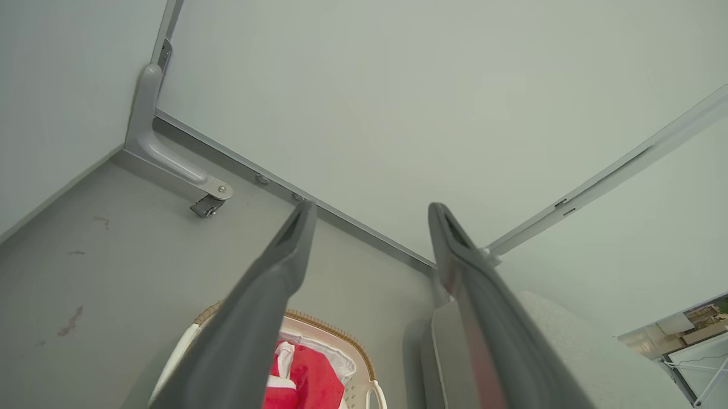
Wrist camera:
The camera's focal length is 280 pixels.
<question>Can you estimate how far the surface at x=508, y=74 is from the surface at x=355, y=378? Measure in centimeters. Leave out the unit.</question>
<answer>63.7</answer>
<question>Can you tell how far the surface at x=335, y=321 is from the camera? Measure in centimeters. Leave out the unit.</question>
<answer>64.4</answer>
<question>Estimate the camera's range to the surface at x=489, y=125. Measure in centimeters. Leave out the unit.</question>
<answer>62.2</answer>
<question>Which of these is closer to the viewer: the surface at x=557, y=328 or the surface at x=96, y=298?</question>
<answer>surface at x=96, y=298</answer>
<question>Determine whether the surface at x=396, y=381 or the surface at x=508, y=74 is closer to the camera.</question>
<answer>surface at x=508, y=74</answer>
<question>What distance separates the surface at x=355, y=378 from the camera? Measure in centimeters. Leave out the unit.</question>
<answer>45.7</answer>
